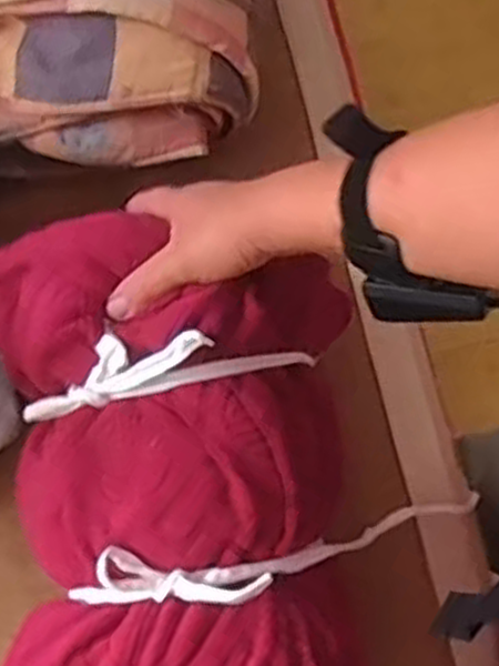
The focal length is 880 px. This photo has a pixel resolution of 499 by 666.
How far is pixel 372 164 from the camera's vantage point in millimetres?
422

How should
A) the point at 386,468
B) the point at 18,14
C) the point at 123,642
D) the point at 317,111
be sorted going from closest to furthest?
the point at 123,642 → the point at 18,14 → the point at 386,468 → the point at 317,111

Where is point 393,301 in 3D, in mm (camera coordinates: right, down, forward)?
(79, -17, 483)

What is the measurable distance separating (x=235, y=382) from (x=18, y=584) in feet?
0.895

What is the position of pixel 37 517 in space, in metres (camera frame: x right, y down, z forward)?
(-0.126, 0.110, 0.521)

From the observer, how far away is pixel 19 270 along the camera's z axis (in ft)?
1.740

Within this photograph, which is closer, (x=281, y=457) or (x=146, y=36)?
(x=281, y=457)

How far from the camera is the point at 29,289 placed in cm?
52.7

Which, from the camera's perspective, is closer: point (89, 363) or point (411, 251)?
point (411, 251)

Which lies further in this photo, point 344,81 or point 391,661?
point 344,81

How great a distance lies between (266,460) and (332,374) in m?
0.144

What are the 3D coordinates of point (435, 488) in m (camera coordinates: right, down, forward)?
(0.154, 0.129, 0.725)

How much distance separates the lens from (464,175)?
38.3cm

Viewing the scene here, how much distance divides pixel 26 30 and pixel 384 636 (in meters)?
0.540

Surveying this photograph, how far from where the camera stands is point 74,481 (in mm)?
513

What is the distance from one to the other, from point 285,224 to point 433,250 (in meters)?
0.090

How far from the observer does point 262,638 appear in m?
0.482

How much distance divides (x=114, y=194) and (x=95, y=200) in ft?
0.056

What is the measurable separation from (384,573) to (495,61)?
3.008 feet

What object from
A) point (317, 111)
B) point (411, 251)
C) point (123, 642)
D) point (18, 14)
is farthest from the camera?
point (317, 111)

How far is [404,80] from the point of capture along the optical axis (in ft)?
4.517

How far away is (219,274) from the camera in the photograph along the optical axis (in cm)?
51.0

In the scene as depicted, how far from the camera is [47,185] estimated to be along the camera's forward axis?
0.754 m
